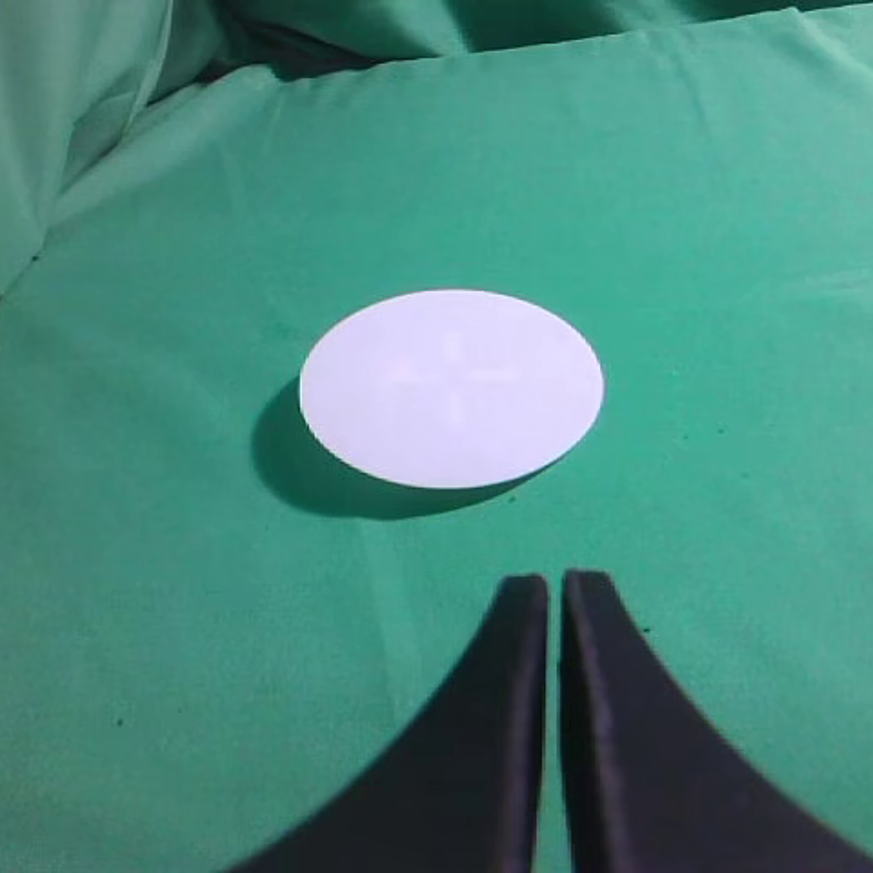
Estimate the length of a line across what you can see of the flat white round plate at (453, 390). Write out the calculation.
Actual size ≈ 11.0 cm
Opposite edges: (299, 389), (604, 389)
Apparent size = 604 - 299 = 305 px
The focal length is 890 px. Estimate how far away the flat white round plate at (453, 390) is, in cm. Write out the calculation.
Depth = focal length × actual size / apparent size = 890 × 11.0 / 305 = 32.1 cm
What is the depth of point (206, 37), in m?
0.542
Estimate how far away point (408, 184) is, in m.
0.453
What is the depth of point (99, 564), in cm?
27.4
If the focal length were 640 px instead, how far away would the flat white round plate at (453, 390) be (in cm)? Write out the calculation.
Depth = focal length × actual size / apparent size = 640 × 11.0 / 305 = 23.1 cm
